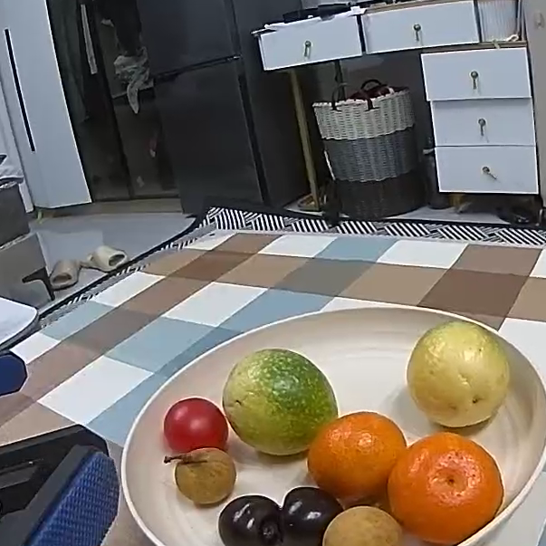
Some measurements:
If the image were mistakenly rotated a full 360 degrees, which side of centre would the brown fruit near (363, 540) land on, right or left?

right

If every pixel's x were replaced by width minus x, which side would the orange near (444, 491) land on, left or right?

left

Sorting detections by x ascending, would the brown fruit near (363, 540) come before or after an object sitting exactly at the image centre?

after

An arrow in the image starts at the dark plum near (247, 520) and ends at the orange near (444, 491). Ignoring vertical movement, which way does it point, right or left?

right

